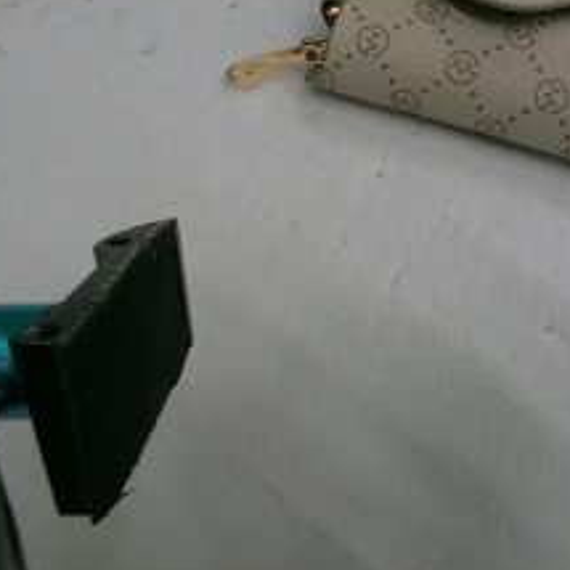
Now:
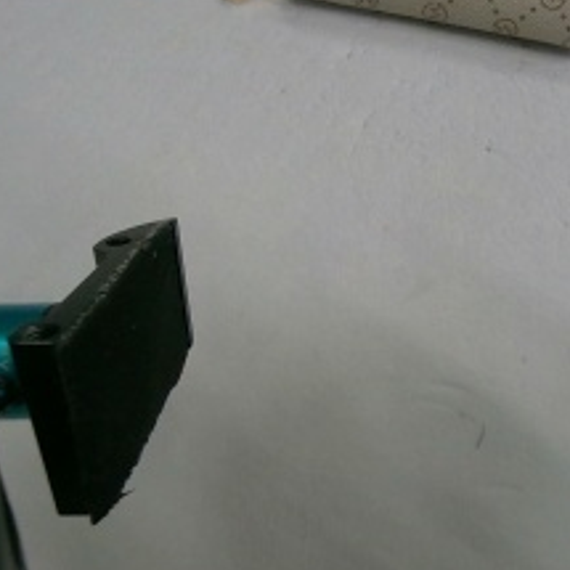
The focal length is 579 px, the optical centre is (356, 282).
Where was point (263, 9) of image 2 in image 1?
[276, 99]
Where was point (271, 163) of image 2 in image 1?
[271, 340]
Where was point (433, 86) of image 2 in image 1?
[482, 229]
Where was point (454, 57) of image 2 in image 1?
[509, 185]
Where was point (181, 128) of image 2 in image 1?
hidden
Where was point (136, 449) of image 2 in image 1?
on the gripper
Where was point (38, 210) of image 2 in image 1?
out of view
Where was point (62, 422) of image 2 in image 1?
on the gripper
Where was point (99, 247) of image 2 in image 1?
on the gripper
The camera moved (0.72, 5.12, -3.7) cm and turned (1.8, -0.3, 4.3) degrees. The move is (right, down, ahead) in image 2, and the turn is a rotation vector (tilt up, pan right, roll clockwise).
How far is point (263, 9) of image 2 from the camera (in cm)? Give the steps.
Same point in image 1: (276, 99)
Lens distortion: small
With the camera's turn undone = (276, 99) rotated by (-1.8, 0.3, -4.3) degrees = (267, 125)
Shift in y = 125 - 9 = 116 px
Pixels from centre = 125 - 282 = -157 px
Depth = (focal length * move down - pixels from centre * move ahead) / shift = (579 * 5.12 - (-157) * (-3.7)) / 116 = (2964.48 - 580.9) / 116 = 2383.58 / 116 = 20.5 cm
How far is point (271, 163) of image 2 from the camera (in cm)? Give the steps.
Same point in image 1: (271, 340)
Lens distortion: small
With the camera's turn undone = (271, 340) rotated by (-1.8, 0.3, -4.3) degrees = (279, 364)
Shift in y = 364 - 163 = 201 px
Pixels from centre = 364 - 282 = 82 px
Depth = (focal length * move down - pixels from centre * move ahead) / shift = (579 * 5.12 - 82 * (-3.7)) / 201 = (2964.48 - (-303.4)) / 201 = 3267.88 / 201 = 16.3 cm
